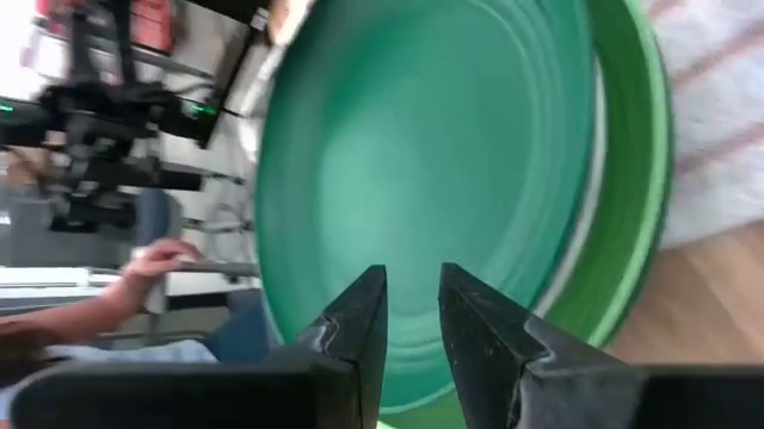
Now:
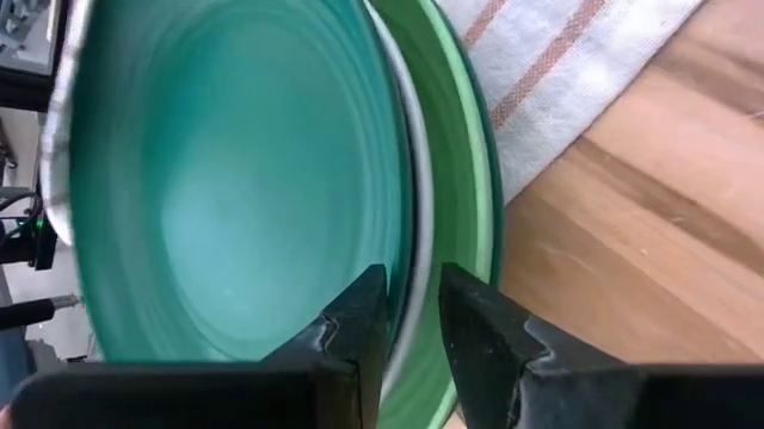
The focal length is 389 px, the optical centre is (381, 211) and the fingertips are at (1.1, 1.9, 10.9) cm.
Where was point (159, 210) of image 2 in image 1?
[323, 152]
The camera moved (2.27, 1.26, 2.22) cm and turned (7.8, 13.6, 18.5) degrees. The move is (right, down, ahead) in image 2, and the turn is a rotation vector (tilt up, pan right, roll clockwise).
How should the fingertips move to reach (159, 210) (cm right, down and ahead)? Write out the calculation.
Match in image 1: (323, 152)
Lens distortion: small
With the camera's turn undone = (323, 152) rotated by (-7.8, -13.6, -18.5) degrees = (217, 241)
Parallax in x = 217 - 159 = 58 px
Pixels from centre = 217 - 381 = -164 px
Depth = (focal length * move right - pixels from centre * move ahead) / parallax = (389 * 2.27 - (-164) * 2.22) / 58 = (883.03 - (-364.08)) / 58 = 1247.11 / 58 = 21.5 cm
Right of the camera: about -12.4 cm
Down from the camera: about -0.1 cm
From the fingertips = (right, down, depth) - fingertips = (-12.4, -0.1, 21.5) - (1.1, 1.9, 10.9) = (-13.5, -2.0, 10.6) cm
Between the fingers? no
